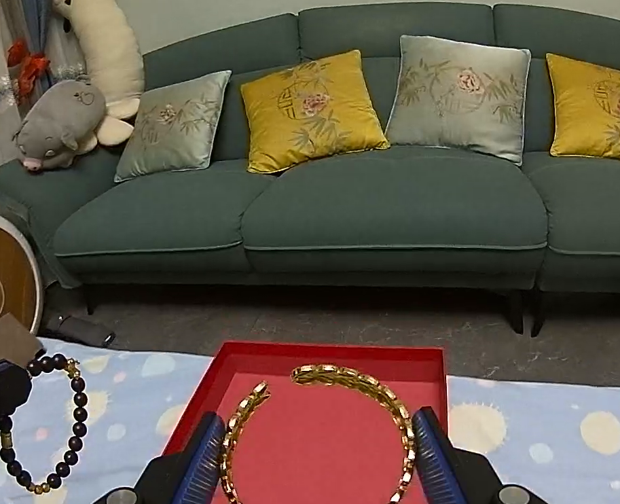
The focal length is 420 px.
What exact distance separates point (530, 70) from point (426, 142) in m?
0.46

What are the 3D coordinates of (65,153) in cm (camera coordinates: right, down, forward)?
(-81.9, -35.6, 121.6)

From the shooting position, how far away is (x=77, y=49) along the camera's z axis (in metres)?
1.67

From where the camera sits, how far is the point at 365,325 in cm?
112.5

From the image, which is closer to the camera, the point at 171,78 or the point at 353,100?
the point at 353,100

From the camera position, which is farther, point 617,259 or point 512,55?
point 512,55

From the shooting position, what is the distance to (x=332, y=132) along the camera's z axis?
3.908 ft

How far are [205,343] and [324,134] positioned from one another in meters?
0.70

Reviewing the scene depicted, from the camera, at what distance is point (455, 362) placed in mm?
946

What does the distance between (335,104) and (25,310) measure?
3.859 feet

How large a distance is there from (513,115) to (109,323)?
145.1 cm

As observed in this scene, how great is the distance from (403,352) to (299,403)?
0.390ft

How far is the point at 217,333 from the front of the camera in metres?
1.19

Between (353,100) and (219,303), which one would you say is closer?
(353,100)

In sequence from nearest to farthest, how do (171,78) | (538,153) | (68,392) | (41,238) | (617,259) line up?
1. (68,392)
2. (617,259)
3. (538,153)
4. (41,238)
5. (171,78)

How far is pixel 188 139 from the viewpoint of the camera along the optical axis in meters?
1.32

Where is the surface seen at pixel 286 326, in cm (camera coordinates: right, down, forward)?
(-6.8, 21.1, 117.9)

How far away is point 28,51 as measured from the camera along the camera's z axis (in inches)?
53.36

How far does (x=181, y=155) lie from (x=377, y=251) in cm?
78.4

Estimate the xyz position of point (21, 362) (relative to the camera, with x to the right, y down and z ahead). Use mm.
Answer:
(-455, 156, 525)

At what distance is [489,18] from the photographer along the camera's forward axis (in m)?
1.21

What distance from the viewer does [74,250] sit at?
3.795 ft

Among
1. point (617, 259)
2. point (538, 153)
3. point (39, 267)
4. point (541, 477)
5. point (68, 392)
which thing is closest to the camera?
point (541, 477)
